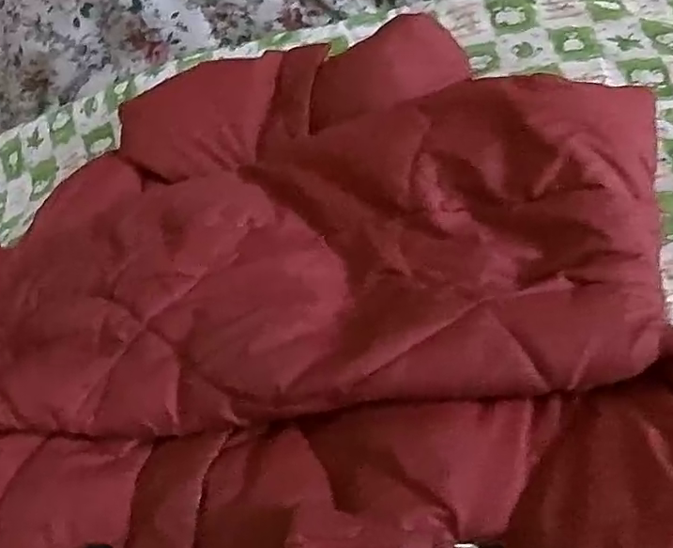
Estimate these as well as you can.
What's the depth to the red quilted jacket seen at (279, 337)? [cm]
23.5 cm from the camera.

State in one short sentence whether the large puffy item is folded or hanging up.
It is folded.

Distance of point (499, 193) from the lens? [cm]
Looks like 25.1 cm.

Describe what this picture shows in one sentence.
A puffy red quilted garment lies on a green and white checkered cloth, with a floral-patterned fabric in the top left corner.

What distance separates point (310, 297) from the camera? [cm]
Roughly 25.4 cm from the viewpoint.

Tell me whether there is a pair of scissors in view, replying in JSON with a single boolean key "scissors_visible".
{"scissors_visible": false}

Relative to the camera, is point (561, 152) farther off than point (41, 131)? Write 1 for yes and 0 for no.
0

